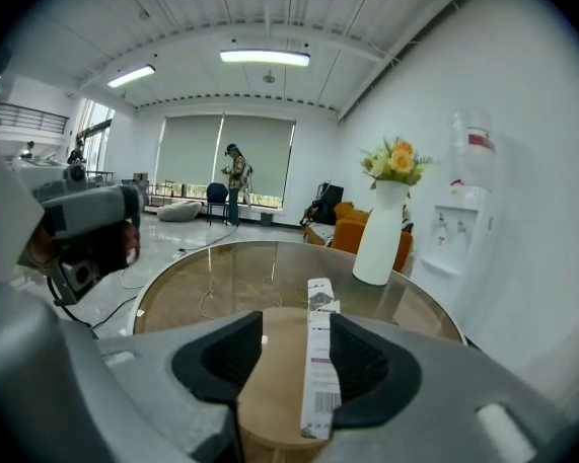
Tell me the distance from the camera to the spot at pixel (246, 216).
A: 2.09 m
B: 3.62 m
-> B: 3.62 m
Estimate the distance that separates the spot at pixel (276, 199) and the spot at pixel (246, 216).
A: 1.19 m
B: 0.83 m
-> B: 0.83 m
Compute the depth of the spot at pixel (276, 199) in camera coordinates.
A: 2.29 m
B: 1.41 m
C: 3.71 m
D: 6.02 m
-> C: 3.71 m
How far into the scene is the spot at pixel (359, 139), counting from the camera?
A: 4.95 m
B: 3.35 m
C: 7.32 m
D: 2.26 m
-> D: 2.26 m
